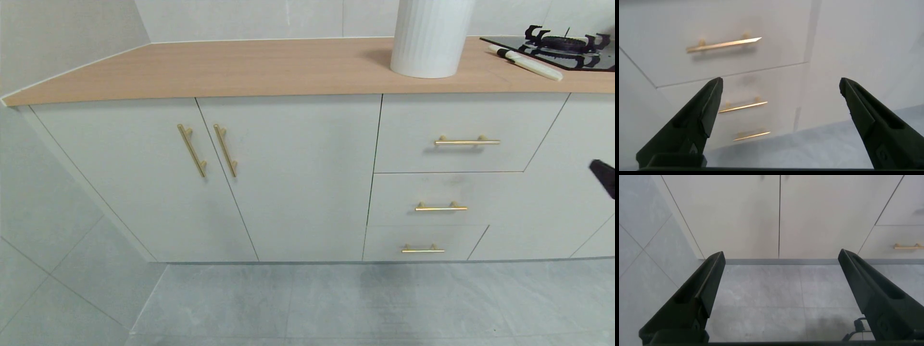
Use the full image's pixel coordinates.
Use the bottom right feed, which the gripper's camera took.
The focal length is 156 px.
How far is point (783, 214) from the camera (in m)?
0.66
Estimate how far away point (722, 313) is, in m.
0.83
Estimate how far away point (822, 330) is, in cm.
76.9
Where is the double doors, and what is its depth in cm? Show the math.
Location: (738, 213)
Edge pixels: (683, 216), (877, 216)
Apparent size = 877 - 683 = 194 px
Real size ~ 84.7 cm
Distance from the camera = focal length * real size / apparent size = 156 * 84.7 / 194 = 68.1 cm
